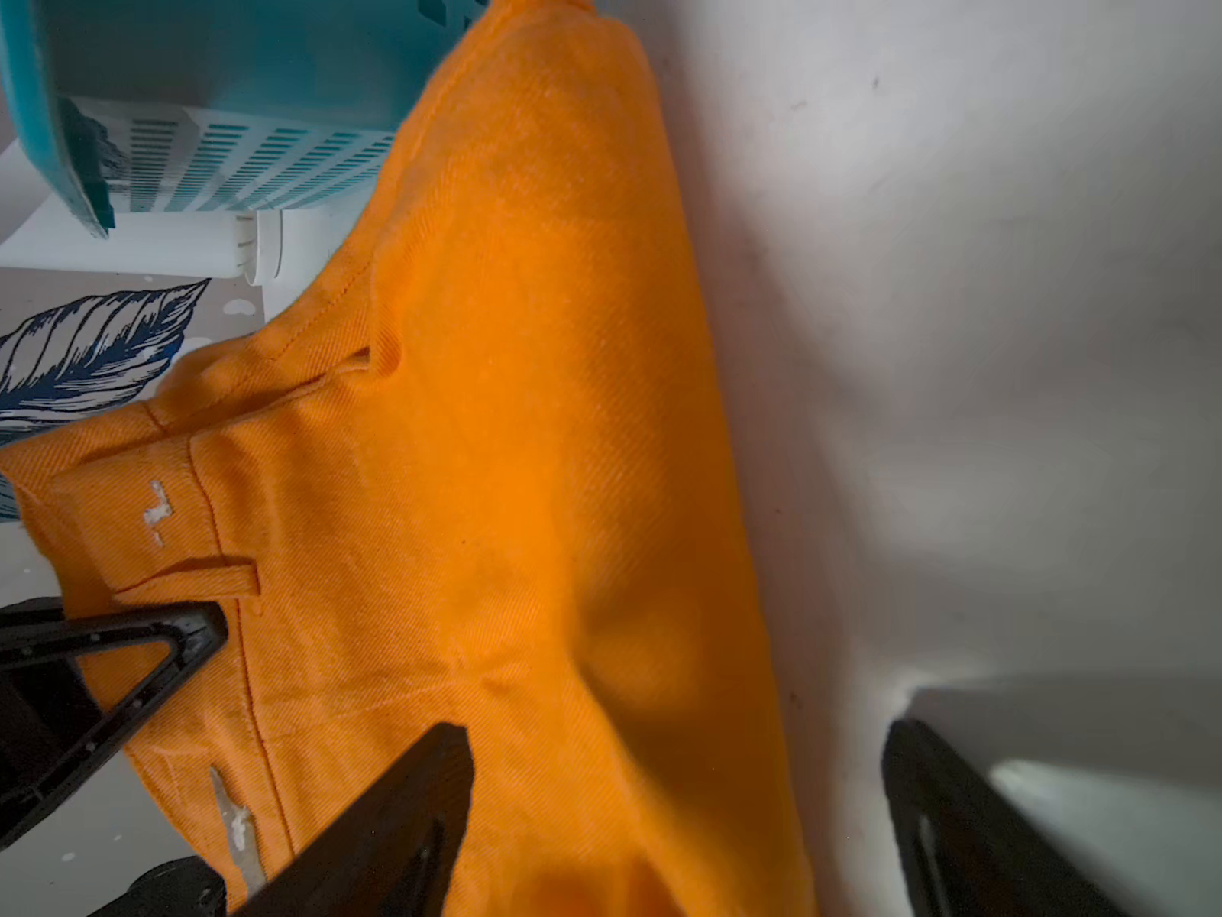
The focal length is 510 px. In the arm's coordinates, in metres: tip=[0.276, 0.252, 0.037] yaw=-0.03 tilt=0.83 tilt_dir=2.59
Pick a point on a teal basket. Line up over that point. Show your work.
Teal basket: at (179, 106)
Where the gripper would land: (751, 695)
Gap right in the image ≈ -0.125 m
Gap up in the image ≈ 0.129 m
Image right, in the arm's axes = (cos(yaw), sin(yaw)) = (cos(-0.03), sin(-0.03)) = (1.000, -0.030)
Image up, in the arm's axes = (-sin(yaw), cos(yaw)) = (0.030, 1.000)
Move = gap right × image right + gap up × image up = -0.125 × (1.000, -0.030) + 0.129 × (0.030, 1.000) = (-0.121, 0.133) m
Goal = tip + move = (0.276, 0.252) + (-0.121, 0.133) = (0.155, 0.385) m
Length of the move = √((-0.121)² + 0.133²) = 0.180 m
Lined up before the move (within 0.02 m)? 0.180 ≥ 0.02, so no
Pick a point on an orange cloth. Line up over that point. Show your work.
Orange cloth: at (439, 472)
Where the gripper would land: (751, 695)
Gap right in the image ≈ -0.091 m
Gap up in the image ≈ 0.040 m
Image right, in the arm's axes = (cos(yaw), sin(yaw)) = (cos(-0.03), sin(-0.03)) = (1.000, -0.030)
Image up, in the arm's axes = (-sin(yaw), cos(yaw)) = (0.030, 1.000)
Move = gap right × image right + gap up × image up = -0.091 × (1.000, -0.030) + 0.040 × (0.030, 1.000) = (-0.090, 0.043) m
Goal = tip + move = (0.276, 0.252) + (-0.090, 0.043) = (0.186, 0.295) m
Length of the move = √((-0.090)² + 0.043²) = 0.100 m
Lined up before the move (within 0.02 m)? 0.100 ≥ 0.02, so no
